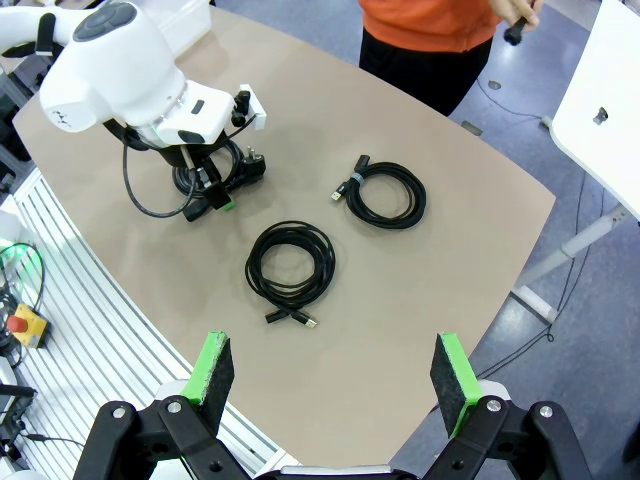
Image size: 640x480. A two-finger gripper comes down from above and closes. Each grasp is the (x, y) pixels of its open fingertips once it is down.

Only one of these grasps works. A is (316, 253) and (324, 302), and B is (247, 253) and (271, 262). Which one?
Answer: B

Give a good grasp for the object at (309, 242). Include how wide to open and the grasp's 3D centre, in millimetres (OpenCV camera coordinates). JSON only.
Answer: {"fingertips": [[301, 275], [329, 297]], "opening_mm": 52, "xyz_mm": [-8, 54, 514]}

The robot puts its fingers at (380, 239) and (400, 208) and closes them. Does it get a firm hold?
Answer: Yes

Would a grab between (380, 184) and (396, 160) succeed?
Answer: Yes

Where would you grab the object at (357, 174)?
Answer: [[346, 176], [368, 188]]

